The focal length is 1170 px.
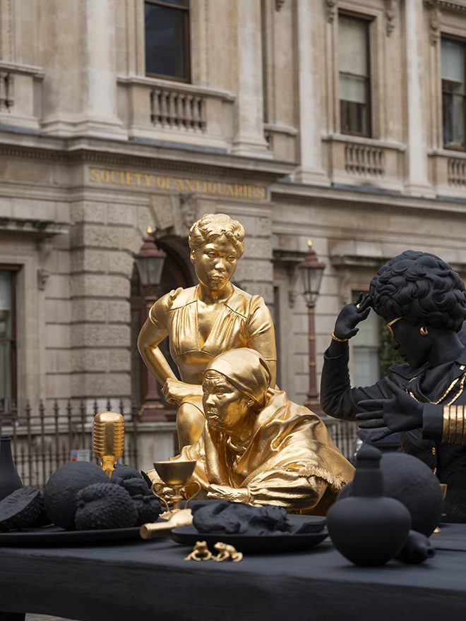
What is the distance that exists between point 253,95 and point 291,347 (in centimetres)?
479

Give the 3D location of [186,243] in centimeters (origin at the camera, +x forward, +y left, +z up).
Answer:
(2005, 79, 115)

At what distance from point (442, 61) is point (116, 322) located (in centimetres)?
1138

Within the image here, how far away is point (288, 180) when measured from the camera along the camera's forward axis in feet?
73.7

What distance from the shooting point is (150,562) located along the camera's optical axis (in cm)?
340

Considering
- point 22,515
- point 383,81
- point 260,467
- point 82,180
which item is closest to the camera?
point 22,515

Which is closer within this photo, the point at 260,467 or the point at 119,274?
the point at 260,467

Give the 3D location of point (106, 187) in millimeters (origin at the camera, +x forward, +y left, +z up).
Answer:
(18703, 2013, 1968)

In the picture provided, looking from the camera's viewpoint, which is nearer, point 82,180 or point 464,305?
point 464,305

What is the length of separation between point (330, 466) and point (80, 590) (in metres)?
2.28

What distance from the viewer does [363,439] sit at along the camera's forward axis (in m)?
10.9

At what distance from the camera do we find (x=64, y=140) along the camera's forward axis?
60.2ft

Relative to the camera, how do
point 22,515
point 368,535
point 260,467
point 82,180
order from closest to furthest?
point 368,535 → point 22,515 → point 260,467 → point 82,180

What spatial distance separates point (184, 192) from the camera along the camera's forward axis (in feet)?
64.8

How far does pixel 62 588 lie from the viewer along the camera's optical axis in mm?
3625

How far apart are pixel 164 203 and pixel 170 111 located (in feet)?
5.31

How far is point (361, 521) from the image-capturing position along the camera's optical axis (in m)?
3.04

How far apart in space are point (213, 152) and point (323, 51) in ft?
16.0

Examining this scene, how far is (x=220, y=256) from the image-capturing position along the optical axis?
6.81 m

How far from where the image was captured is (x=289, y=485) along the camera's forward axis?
17.8 feet

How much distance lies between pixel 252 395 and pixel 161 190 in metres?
14.2

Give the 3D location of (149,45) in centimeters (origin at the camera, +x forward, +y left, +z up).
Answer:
(2025, 145, 458)
